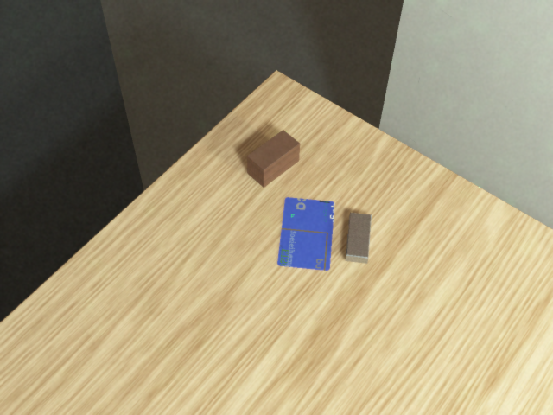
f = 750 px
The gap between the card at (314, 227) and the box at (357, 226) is 1.5 cm.
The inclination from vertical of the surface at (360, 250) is 90°.
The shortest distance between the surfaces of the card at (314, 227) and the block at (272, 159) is 2.7 cm.
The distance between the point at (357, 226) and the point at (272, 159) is 11.6 cm.
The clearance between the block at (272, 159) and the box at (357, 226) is 9.1 cm.
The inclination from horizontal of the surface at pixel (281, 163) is 89°.
